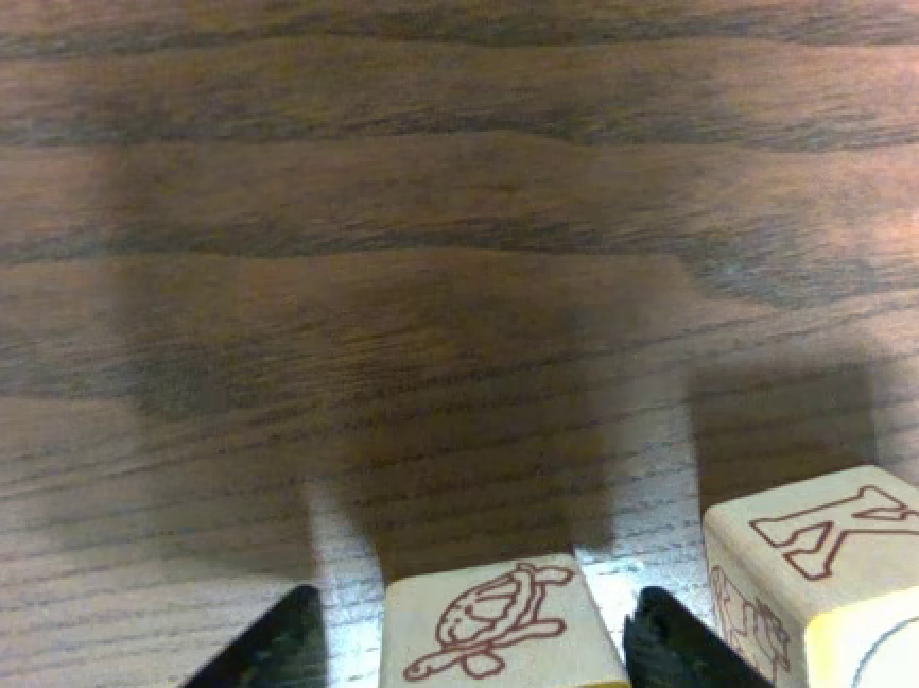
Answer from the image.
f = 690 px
To push the block at [879, 604] out of the shot without it ever being centred, should the camera turn right or left?
Answer: left
If the block at [879, 604] is the target, which direction of camera turn would worsen the aim, right or left?
Answer: left
